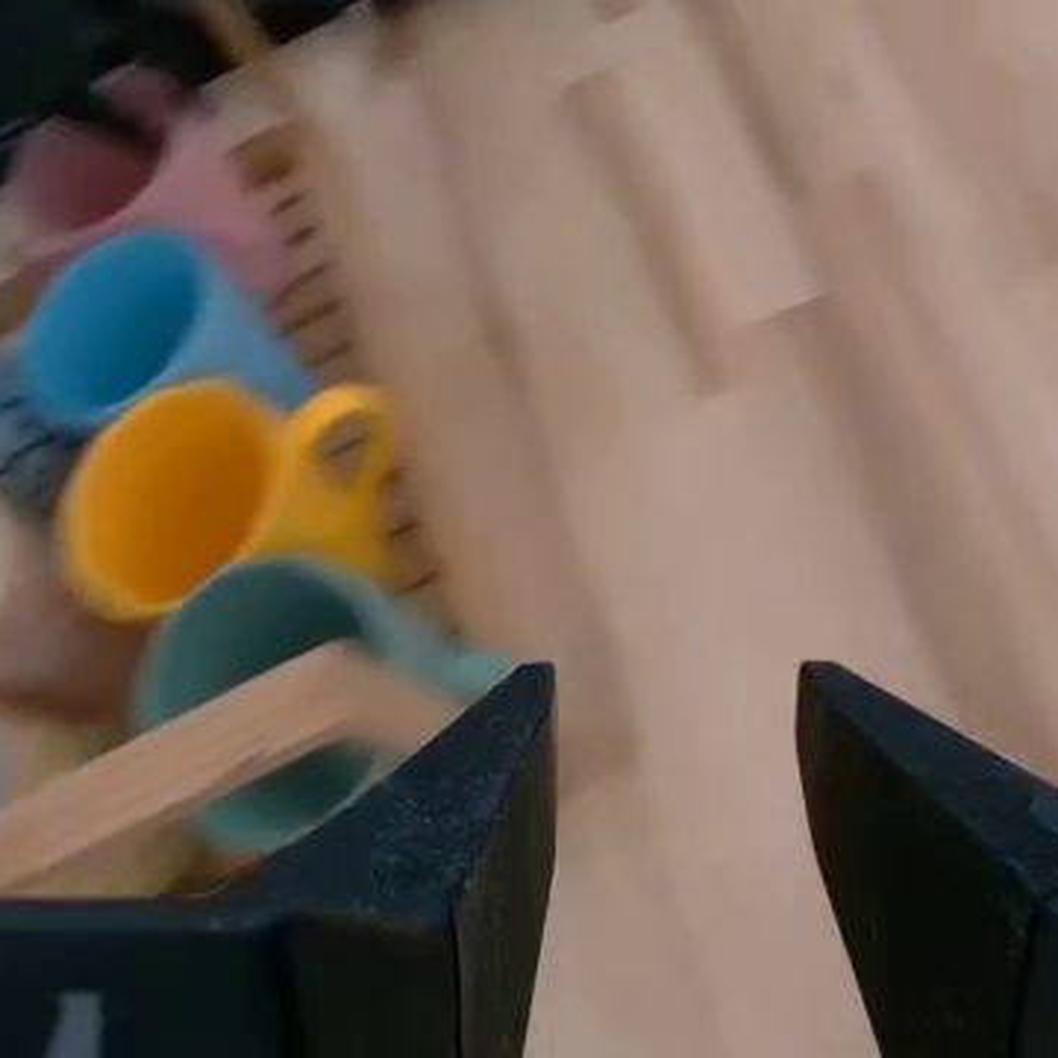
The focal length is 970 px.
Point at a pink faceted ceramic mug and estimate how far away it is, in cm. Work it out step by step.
Pixel: (98, 189)
Opposite edges: (14, 163), (245, 188)
Apparent size = √((245 − 14)² + (188 − 163)²) = 232 px
Actual size ≈ 10.3 cm
Distance = focal length × actual size ÷ apparent size = 970 × 10.3 ÷ 232 = 43.1 cm
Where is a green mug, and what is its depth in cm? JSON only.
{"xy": [283, 603], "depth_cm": 32.7}
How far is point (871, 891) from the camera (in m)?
0.09
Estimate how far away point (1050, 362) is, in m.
0.37
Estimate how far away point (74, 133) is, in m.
0.44
